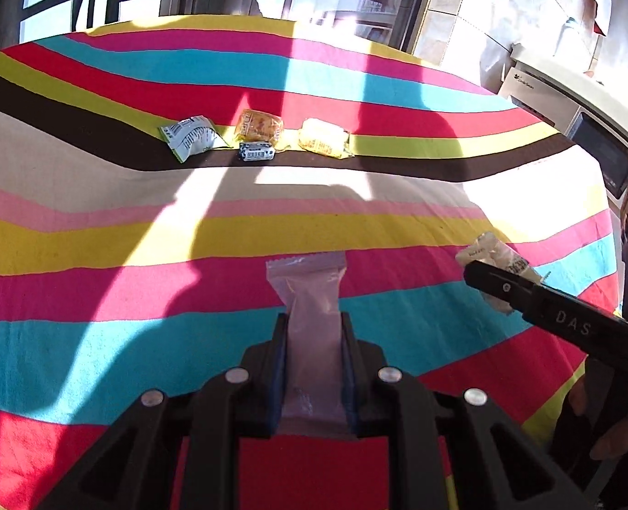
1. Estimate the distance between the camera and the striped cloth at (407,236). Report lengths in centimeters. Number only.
24.8
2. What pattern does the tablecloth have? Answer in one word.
Striped
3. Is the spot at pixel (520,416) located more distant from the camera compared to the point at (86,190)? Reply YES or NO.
NO
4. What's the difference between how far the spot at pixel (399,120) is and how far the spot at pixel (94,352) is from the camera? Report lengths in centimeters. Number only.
28.7
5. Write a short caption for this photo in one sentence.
A black gripper reaches for a pale purple packet on a colourful, sunlit table.
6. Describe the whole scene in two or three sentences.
A black two-jawed gripper is positioned around a pale purple packet on a table covered with a brightly coloured striped cloth. A few small wrapped items sit together farther back, while another black tool marked "DAS" comes in from the right near a clear and whitish wrapper. Sunlight and shadows fall across the cloth.
